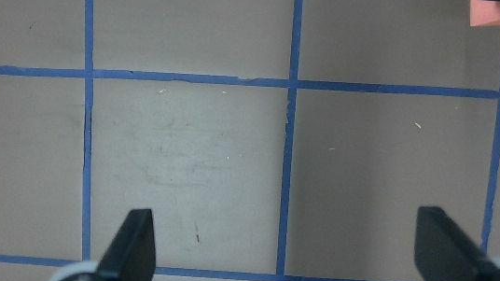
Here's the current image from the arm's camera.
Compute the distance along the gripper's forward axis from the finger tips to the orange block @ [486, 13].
26.4cm forward.

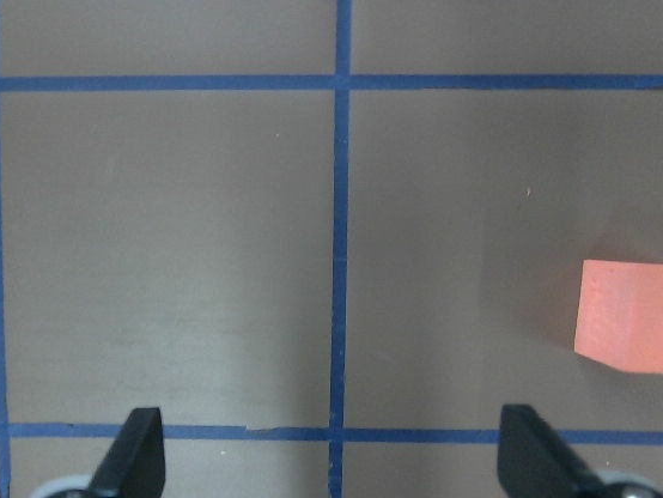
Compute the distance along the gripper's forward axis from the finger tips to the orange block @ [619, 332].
17.9cm forward.

